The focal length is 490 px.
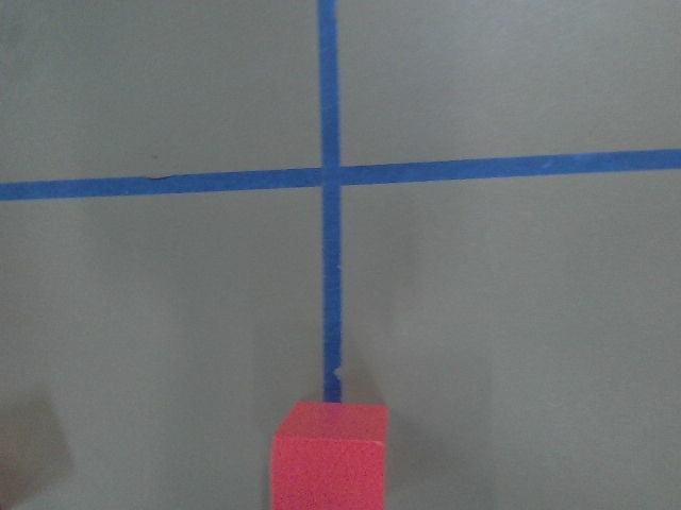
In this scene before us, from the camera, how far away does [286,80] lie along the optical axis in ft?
0.85

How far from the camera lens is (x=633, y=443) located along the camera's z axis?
24.7 centimetres

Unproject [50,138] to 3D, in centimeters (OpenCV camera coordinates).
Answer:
(-16.3, -6.4, 27.4)

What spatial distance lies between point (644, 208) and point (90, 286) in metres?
0.29

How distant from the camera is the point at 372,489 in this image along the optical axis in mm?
203

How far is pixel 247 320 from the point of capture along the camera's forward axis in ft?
0.87

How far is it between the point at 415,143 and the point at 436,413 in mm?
141

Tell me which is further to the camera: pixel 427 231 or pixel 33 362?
pixel 33 362

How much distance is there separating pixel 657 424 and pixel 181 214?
26.9 centimetres

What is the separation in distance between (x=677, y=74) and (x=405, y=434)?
0.23 m

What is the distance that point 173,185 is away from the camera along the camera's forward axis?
0.877 ft

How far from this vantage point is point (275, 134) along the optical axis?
261 millimetres

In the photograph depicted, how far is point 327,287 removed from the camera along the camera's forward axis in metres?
0.26

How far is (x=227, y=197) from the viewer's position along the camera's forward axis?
0.27m

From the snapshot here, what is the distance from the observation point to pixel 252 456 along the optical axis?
0.27 m

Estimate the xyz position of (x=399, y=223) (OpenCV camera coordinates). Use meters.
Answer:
(0.031, -0.015, 0.256)

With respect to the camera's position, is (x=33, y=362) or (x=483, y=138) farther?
(x=33, y=362)

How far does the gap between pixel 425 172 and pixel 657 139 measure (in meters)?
0.12

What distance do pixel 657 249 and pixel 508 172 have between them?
0.270 feet

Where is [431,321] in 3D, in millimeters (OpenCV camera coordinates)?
(47, 36, 256)
